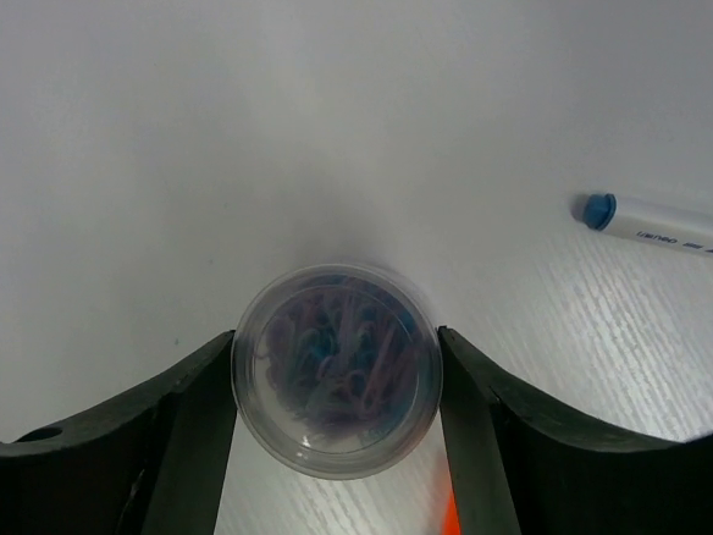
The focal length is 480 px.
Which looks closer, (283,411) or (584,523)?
(584,523)

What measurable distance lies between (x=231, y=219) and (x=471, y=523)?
0.428 feet

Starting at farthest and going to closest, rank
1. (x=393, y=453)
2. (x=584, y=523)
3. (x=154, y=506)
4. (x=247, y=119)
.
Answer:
(x=247, y=119) > (x=393, y=453) > (x=154, y=506) > (x=584, y=523)

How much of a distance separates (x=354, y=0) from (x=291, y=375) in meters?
0.136

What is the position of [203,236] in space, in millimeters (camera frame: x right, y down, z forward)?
(-59, -12, 186)

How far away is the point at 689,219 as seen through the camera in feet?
0.510

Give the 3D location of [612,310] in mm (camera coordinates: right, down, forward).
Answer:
(87, 15, 163)

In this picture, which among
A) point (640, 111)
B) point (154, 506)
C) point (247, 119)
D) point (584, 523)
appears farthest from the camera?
point (247, 119)

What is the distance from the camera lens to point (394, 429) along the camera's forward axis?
0.131 m

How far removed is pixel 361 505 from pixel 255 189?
0.124m

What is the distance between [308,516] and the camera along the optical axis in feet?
0.588

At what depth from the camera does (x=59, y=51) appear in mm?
196

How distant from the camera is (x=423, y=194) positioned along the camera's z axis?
17.3 centimetres

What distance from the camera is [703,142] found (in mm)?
159

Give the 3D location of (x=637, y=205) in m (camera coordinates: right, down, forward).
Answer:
(0.092, -0.020, 0.158)

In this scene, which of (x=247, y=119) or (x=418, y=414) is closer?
(x=418, y=414)

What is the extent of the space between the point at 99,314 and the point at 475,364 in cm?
15.5

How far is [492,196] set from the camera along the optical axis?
0.556ft

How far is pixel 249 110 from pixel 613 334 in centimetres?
15.3

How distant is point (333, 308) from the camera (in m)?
0.134

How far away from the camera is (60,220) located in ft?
0.643

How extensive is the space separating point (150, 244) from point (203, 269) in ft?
0.079
